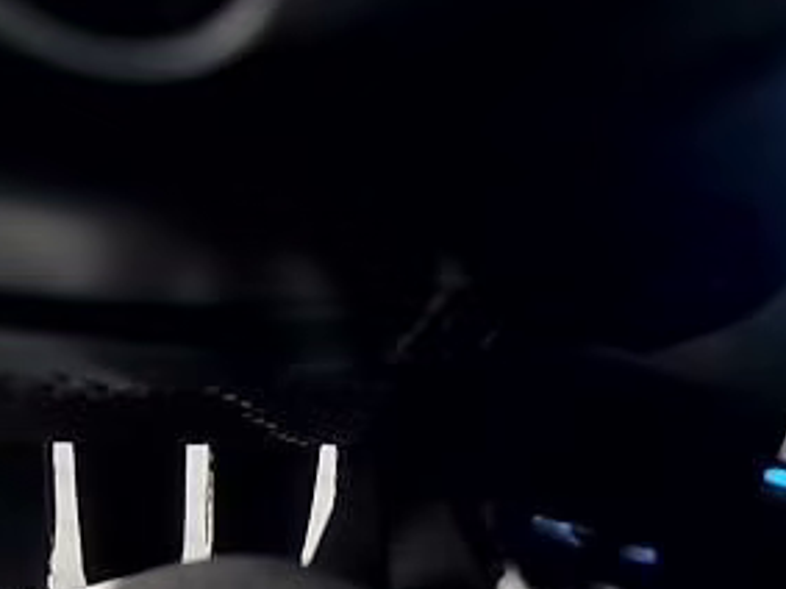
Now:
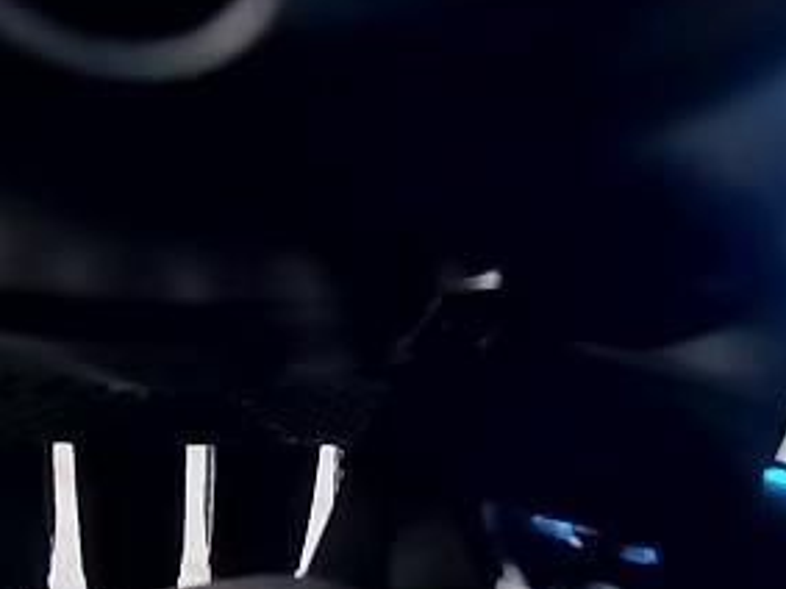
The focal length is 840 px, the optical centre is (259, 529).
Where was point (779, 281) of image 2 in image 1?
on the gripper
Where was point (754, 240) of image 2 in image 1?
on the gripper
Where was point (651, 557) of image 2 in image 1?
on the gripper
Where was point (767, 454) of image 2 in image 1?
on the gripper
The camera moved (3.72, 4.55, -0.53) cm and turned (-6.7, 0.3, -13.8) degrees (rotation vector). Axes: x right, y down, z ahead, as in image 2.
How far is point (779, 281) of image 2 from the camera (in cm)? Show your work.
Same point in image 1: it moves with the camera, so can't triangulate
Depth ≈ 6.3 cm
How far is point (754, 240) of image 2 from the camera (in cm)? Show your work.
Same point in image 1: it moves with the camera, so can't triangulate
Depth ≈ 5.9 cm
